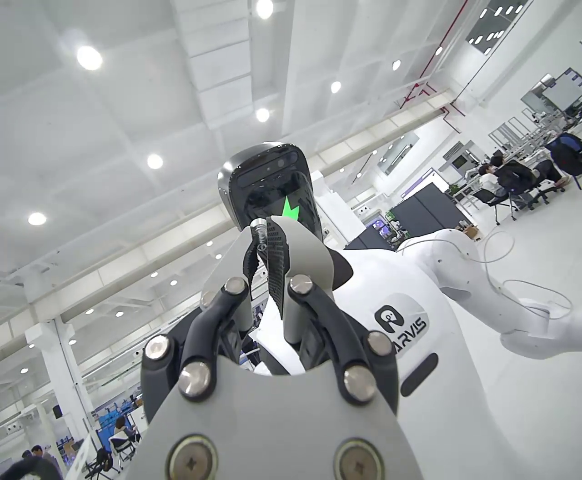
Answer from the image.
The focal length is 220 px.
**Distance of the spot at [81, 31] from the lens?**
1.83 meters

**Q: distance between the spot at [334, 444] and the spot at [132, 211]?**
4.55 meters

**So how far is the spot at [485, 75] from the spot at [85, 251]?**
9.02 meters

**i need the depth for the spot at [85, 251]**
3.86 meters

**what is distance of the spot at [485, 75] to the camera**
4.31 meters

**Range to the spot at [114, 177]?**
3.19 meters

